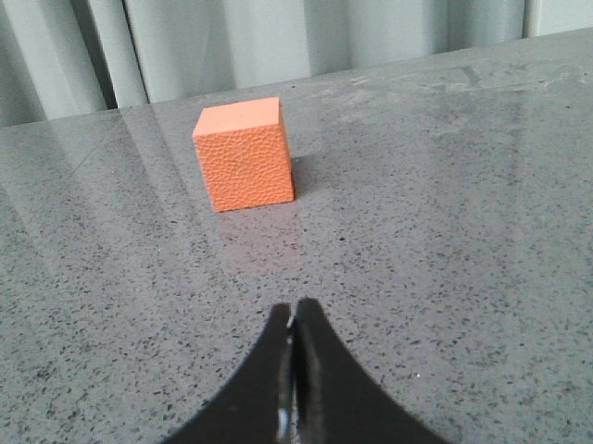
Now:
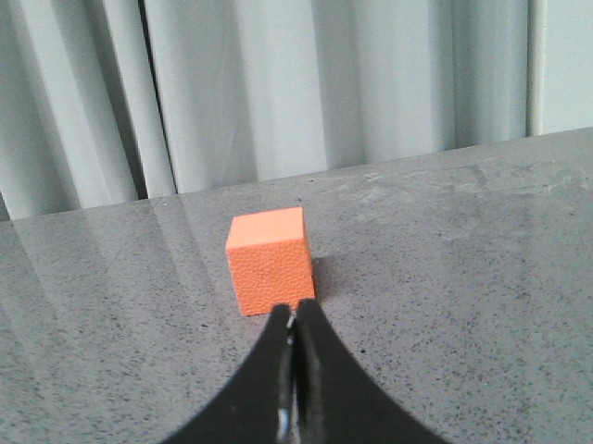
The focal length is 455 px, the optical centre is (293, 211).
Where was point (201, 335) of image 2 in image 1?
[170, 230]
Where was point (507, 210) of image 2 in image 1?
[500, 106]
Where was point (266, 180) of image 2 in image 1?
[244, 88]
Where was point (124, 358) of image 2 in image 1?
[86, 254]
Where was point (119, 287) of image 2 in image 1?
[83, 190]
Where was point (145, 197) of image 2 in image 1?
[114, 107]
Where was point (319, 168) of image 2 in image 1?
[301, 75]
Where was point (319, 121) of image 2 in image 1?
[301, 20]
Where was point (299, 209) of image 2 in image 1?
[276, 98]
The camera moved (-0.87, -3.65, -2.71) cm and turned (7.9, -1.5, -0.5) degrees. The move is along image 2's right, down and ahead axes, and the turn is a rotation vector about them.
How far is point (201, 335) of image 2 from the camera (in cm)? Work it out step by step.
Match in image 1: (170, 230)
Lens distortion: small
With the camera's turn undone = (170, 230) rotated by (-7.9, 1.5, 0.5) degrees = (181, 292)
Parallax in y = 292 - 335 = -43 px
Pixels from centre = 292 - 211 = 81 px
Depth = (focal length * move down - pixels from centre * move ahead) / parallax = (455 * (-3.65) - 81 * (-2.71)) / (-43) = (-1660.75 - (-219.51)) / (-43) = -1441.24 / (-43) = 33.5 cm
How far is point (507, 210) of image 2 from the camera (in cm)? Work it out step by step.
Match in image 1: (500, 106)
Lens distortion: small
With the camera's turn undone = (500, 106) rotated by (-7.9, 1.5, 0.5) degrees = (511, 171)
Parallax in y = 171 - 210 = -39 px
Pixels from centre = 171 - 211 = -40 px
Depth = (focal length * move down - pixels from centre * move ahead) / parallax = (455 * (-3.65) - (-40) * (-2.71)) / (-39) = (-1660.75 - 108.4) / (-39) = -1769.15 / (-39) = 45.4 cm
